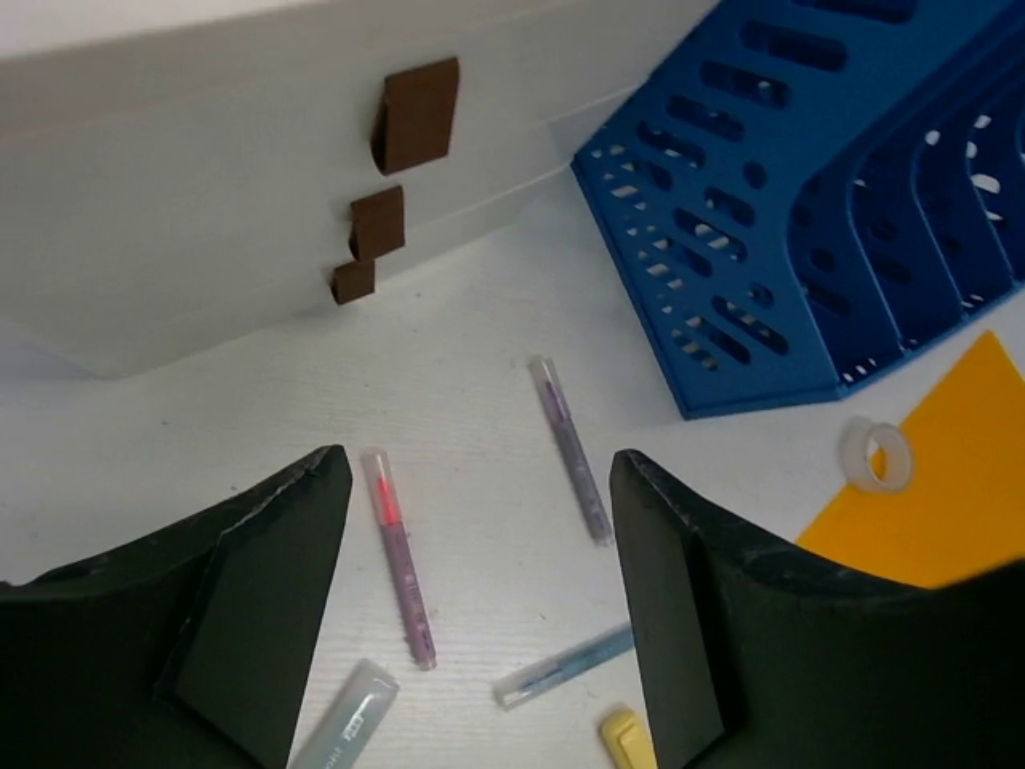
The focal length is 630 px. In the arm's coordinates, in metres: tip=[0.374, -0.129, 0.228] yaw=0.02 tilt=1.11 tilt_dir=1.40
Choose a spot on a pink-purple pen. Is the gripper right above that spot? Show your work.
Pink-purple pen: pixel (375, 460)
Where the gripper would land: (354, 487)
Error right in the image ≈ 0.010 m
Error up in the image ≈ 0.015 m
Image right, in the arm's axes = (cos(yaw), sin(yaw)) = (cos(0.02), sin(0.02)) = (1.000, 0.020)
Image up, in the arm's axes = (-sin(yaw), cos(yaw)) = (-0.020, 1.000)
Move = error right * image right + error up * image up = 0.010 * (1.000, 0.020) + 0.015 * (-0.020, 1.000) = (0.010, 0.015) m
New position = tip + move = (0.374, -0.129) + (0.010, 0.015) = (0.384, -0.114) m
Distance to move = sqrt(0.010^2 + 0.015^2) = 0.018 m
Lined up (within 0.02 m)? 0.018 < 0.02, so yes
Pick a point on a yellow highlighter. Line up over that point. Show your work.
Yellow highlighter: pixel (625, 736)
Where the gripper would land: (354, 487)
Error right in the image ≈ 0.159 m
Error up in the image ≈ -0.140 m
Image right, in the arm's axes = (cos(yaw), sin(yaw)) = (cos(0.02), sin(0.02)) = (1.000, 0.020)
Image up, in the arm's axes = (-sin(yaw), cos(yaw)) = (-0.020, 1.000)
Move = error right * image right + error up * image up = 0.159 * (1.000, 0.020) + (-0.140) * (-0.020, 1.000) = (0.162, -0.137) m
New position = tip + move = (0.374, -0.129) + (0.162, -0.137) = (0.536, -0.266) m
Distance to move = sqrt(0.162^2 + (-0.137)^2) = 0.212 m
Lined up to begin with (within 0.02 m)? 0.212 >= 0.02, so no
